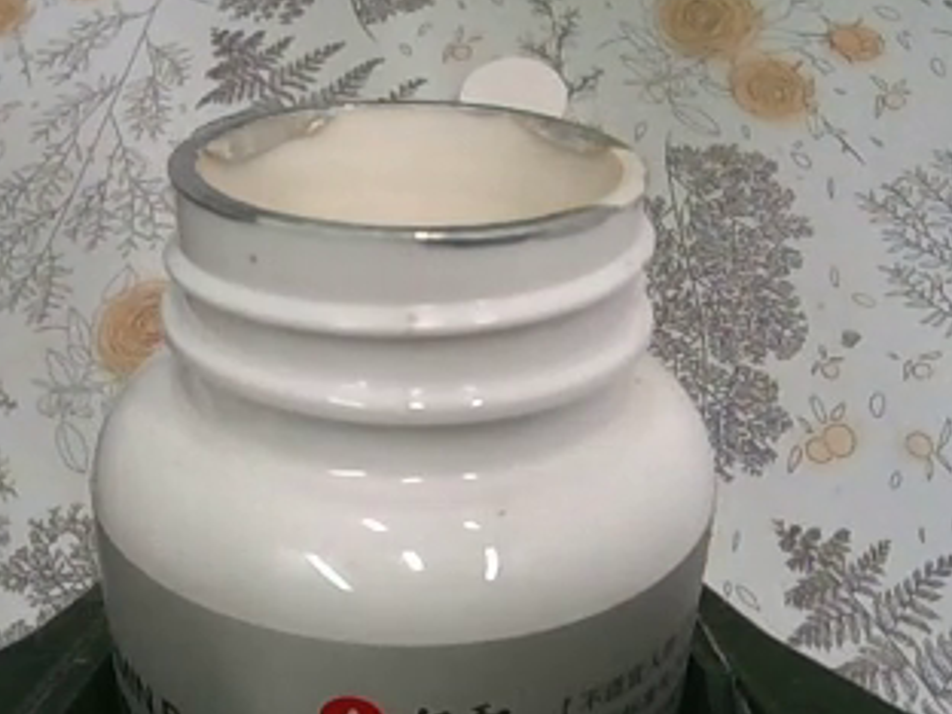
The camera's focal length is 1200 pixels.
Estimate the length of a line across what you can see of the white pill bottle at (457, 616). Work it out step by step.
Actual size ~ 4.4 cm
Opposite edges: (111, 616), (691, 616)
Apparent size = 691 - 111 = 580 px
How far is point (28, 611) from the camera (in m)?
0.37
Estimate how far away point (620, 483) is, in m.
0.08
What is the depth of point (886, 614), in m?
0.34
